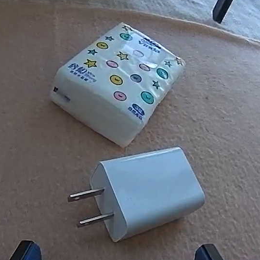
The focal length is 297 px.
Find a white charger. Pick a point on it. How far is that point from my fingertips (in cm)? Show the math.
Where the fingertips would meet: pixel (117, 243), depth ~ 13.1 cm
White charger: pixel (141, 194), depth ~ 13.0 cm
Ahead = object depth - fingertip depth = 13.0 - 13.1 = -0.1 cm
Right of the fingertips ~ 1.1 cm
Down from the fingertips ~ -2.3 cm
Distance = sqrt(ahead**2 + right**2 + down**2) = sqrt((-0.1)**2 + 1.1**2 + (-2.3)**2) = 2.6 cm
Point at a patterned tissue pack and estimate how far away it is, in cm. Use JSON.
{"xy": [119, 87], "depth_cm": 15.0}
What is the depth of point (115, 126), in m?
0.154
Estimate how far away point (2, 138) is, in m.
0.148
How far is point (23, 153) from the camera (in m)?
0.147
